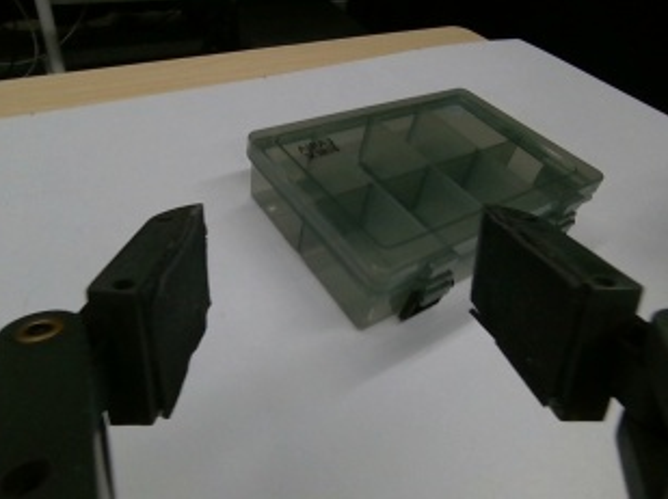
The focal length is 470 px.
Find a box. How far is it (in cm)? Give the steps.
Position in the image: (381, 163)
Edge pixels: (284, 234), (595, 168)
Span in pixels = sqrt((595 - 284)^2 + (234 - 168)^2) = 318 px
True span: about 21.1 cm
Depth = focal length * true span / span in pixels = 470 * 21.1 / 318 = 31.2 cm
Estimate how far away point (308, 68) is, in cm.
51.7
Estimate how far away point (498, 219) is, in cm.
9.7
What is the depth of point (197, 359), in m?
0.228
